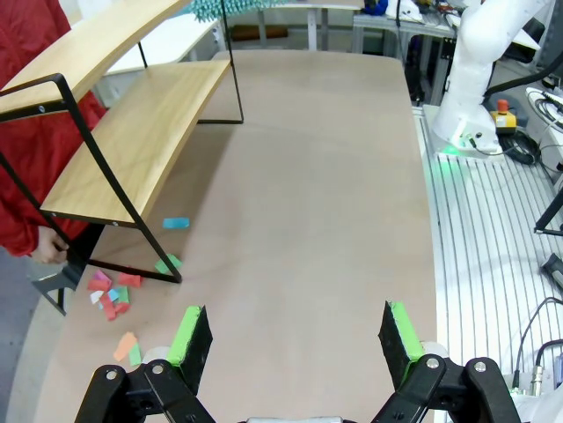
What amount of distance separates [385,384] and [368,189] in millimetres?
340

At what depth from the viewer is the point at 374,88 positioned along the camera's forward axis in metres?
0.78

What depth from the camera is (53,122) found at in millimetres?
518

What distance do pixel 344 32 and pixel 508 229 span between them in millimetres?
3077

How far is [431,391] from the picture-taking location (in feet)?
0.25

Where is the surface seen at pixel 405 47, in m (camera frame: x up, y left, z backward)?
(1.044, -0.731, -1.677)

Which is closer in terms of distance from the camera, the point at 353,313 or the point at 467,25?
the point at 353,313

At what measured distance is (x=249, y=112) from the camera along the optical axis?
0.73 meters

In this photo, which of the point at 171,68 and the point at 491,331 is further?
the point at 171,68

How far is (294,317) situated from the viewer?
17.24 inches

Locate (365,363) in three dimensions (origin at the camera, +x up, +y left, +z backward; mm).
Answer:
(-197, -107, -391)

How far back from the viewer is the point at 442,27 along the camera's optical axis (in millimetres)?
1477

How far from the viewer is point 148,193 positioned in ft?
1.23

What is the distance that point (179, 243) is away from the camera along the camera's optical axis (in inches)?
20.60

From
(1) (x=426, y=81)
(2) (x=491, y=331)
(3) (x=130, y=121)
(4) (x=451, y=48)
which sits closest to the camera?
(3) (x=130, y=121)

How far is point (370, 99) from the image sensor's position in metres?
0.75

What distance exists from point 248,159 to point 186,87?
7.53 inches

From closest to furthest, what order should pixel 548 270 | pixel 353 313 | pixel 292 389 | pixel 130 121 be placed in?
pixel 292 389
pixel 353 313
pixel 130 121
pixel 548 270

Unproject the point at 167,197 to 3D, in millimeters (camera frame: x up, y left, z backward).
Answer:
(38, 229, -588)

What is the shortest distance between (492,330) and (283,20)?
320.0cm

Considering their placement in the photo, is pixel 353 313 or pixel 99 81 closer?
pixel 353 313

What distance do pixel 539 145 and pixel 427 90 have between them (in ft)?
4.41

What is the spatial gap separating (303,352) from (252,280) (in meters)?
0.13
